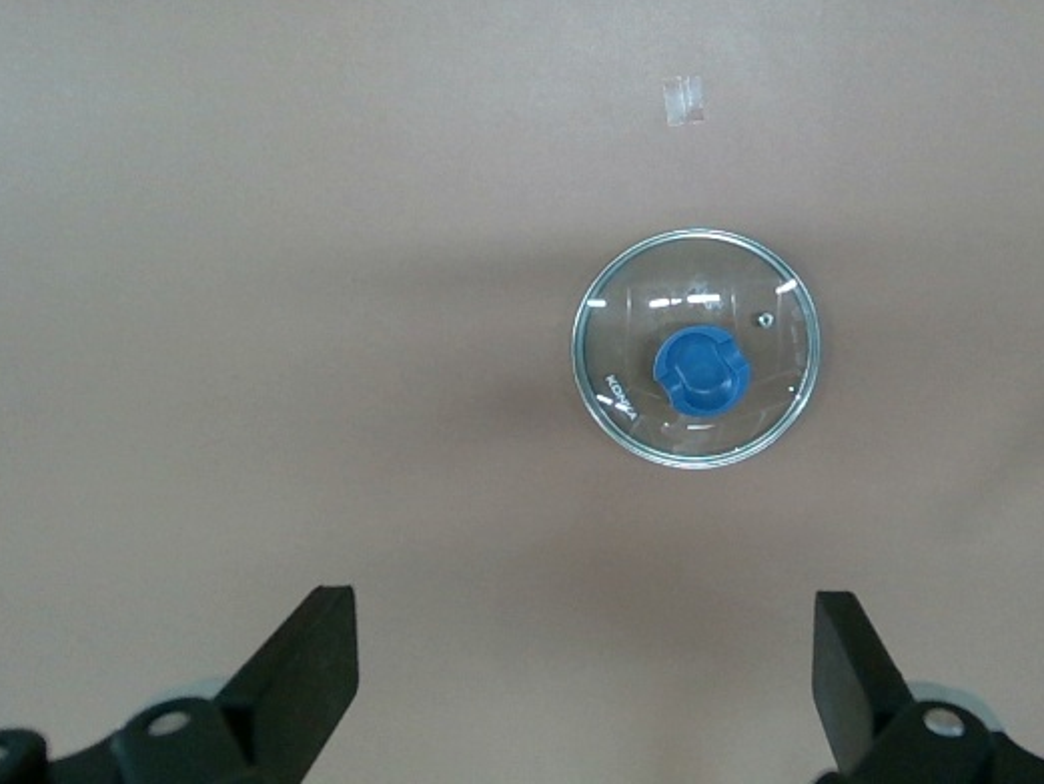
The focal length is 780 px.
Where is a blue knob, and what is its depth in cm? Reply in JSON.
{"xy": [700, 367], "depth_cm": 49.3}
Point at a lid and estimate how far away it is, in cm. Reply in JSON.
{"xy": [696, 327], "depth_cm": 49.3}
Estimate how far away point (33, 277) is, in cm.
53.2
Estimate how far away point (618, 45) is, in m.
0.497
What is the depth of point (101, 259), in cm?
52.9
